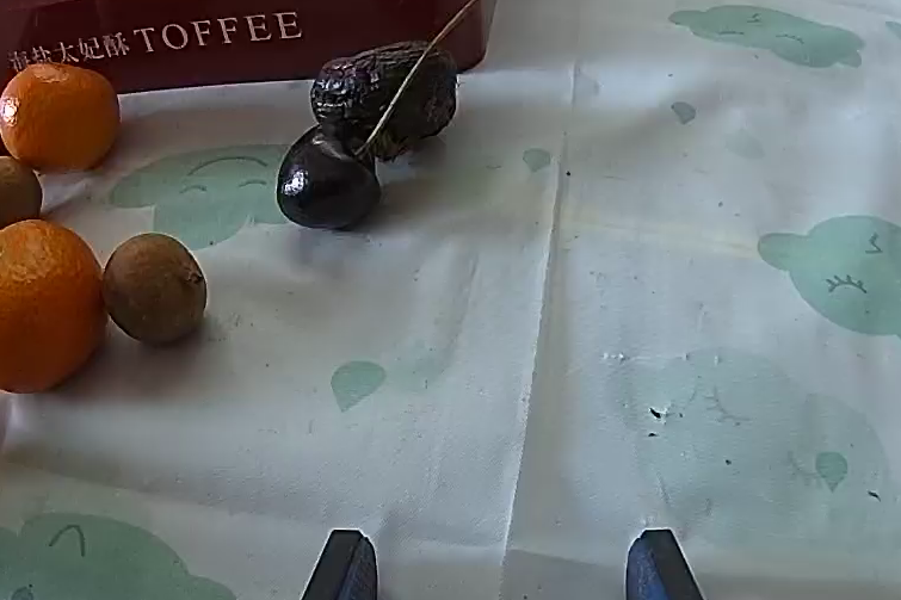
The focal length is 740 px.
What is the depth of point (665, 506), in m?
0.13
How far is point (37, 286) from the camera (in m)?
0.14
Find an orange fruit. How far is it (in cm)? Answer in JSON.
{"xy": [23, 300], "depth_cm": 13.4}
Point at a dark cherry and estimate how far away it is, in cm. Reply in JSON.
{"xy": [327, 186], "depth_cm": 16.5}
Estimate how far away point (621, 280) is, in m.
0.17
